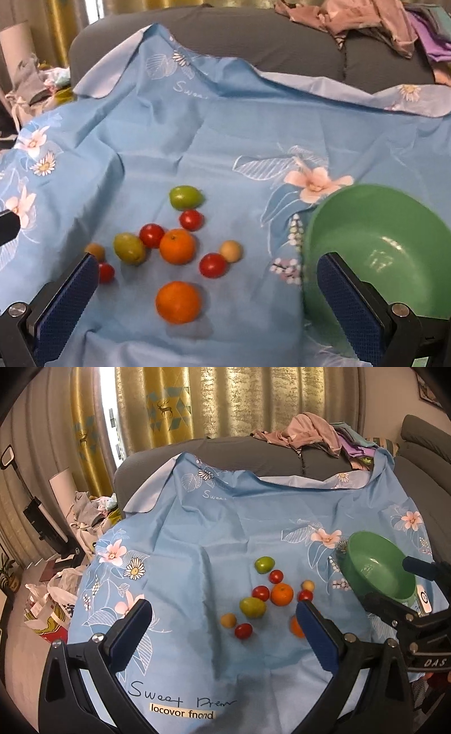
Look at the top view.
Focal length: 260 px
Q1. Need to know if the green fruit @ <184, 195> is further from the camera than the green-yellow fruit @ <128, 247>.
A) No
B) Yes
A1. B

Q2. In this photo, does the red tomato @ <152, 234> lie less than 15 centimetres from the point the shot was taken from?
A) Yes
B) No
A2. B

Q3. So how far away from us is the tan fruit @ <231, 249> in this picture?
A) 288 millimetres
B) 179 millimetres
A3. A

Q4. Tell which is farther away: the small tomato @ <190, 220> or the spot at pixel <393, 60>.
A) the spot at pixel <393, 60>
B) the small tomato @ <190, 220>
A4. A

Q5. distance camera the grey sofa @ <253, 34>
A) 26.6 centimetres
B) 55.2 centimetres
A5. B

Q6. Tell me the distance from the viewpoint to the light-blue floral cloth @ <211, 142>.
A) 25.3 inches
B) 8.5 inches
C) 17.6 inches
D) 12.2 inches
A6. C

